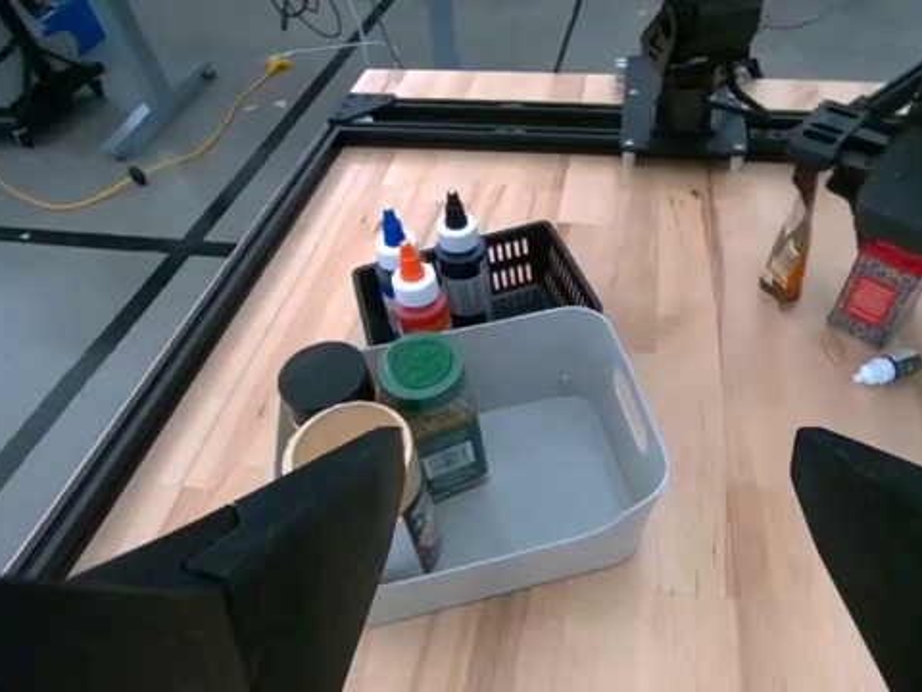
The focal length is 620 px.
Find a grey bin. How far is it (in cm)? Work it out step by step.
Position in the image: (548, 521)
Endpoints: (465, 330), (530, 585)
Apparent size = √((530 - 465)² + (585 - 330)²) = 263 px
Actual size ≈ 14.9 cm
Depth = focal length · actual size / apparent size = 620 · 14.9 / 263 = 35.1 cm
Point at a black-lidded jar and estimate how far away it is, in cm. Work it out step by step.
Position in the image: (325, 381)
Endpoints: (279, 392), (365, 365)
Apparent size = √((365 - 279)² + (392 - 365)²) = 90 px
Actual size ≈ 4.3 cm
Depth = focal length · actual size / apparent size = 620 · 4.3 / 90 = 29.6 cm
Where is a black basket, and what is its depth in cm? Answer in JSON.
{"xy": [538, 281], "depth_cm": 50.6}
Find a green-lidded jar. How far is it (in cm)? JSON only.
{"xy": [423, 387], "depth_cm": 30.9}
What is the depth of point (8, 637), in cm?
3.7
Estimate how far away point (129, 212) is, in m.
2.039
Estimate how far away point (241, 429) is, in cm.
42.6
